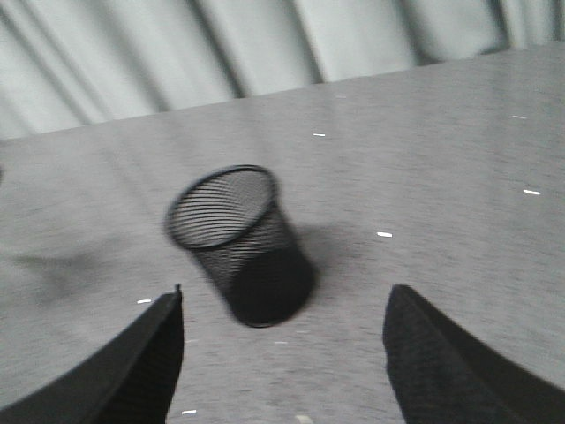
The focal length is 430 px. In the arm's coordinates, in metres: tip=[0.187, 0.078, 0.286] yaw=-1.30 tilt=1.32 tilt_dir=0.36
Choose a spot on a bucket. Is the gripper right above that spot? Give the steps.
Bucket: at (240, 243)
Spot straight below the gripper: below the picture
Offset right in the picture ~ -0.058 m
Offset up in the picture ~ 0.138 m
Picture right, in the arm's axes = (cos(yaw), sin(yaw)) = (cos(-1.30), sin(-1.30)) = (0.267, -0.964)
Picture up, in the arm's axes = (-sin(yaw), cos(yaw)) = (0.964, 0.267)
Move = offset right * picture right + offset up * picture up = -0.058 * (0.267, -0.964) + 0.138 * (0.964, 0.267) = (0.118, 0.093) m
Target = tip + move = (0.187, 0.078) + (0.118, 0.093) = (0.305, 0.171) m
Distance to move = sqrt(0.118**2 + 0.093**2) = 0.150 m
Lined up (within 0.02 m)? 0.150 >= 0.02, so no
